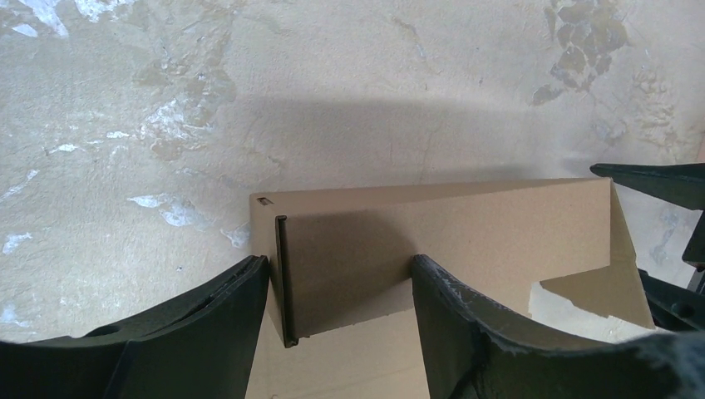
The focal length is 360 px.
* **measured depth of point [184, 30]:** 18.1 cm.
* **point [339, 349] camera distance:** 25.0 cm.
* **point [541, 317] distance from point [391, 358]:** 15.6 cm.
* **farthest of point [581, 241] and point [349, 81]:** Point [349, 81].
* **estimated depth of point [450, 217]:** 15.1 cm.
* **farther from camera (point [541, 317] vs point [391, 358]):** Point [541, 317].
